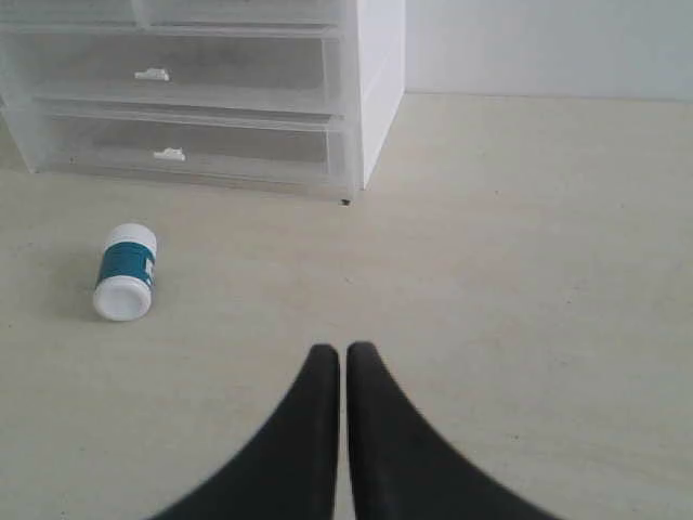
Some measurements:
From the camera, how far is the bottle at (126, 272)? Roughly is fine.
Close to 14 inches.

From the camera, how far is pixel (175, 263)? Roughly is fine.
Close to 16 inches.

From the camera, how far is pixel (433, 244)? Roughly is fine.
Close to 17 inches.

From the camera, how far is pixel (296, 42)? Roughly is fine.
Close to 16 inches.

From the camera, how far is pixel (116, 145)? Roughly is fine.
Close to 20 inches.

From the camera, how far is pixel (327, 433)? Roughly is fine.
Close to 3 inches.

